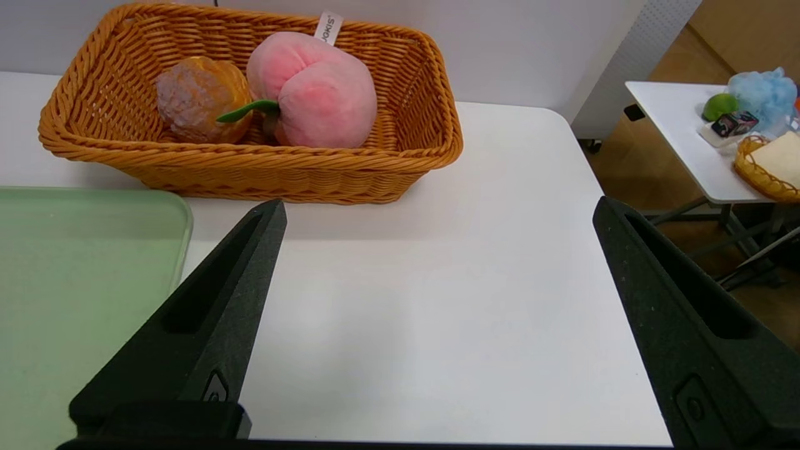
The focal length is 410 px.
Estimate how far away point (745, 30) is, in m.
2.346
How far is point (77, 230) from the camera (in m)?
0.320
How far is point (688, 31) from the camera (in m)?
2.695
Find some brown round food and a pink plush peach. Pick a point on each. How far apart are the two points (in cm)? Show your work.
Brown round food: pixel (201, 88), depth: about 32.0 cm
Pink plush peach: pixel (307, 75), depth: about 32.2 cm
Gap in the image plane: about 8.4 cm
Depth gap = 32.2 - 32.0 = 0.2 cm
Distance = sqrt(gap in the image plane^2 + depth gap^2) = sqrt(8.4^2 + 0.2^2) = 8.4 cm
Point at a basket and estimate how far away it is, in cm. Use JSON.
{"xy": [101, 125], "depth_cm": 31.6}
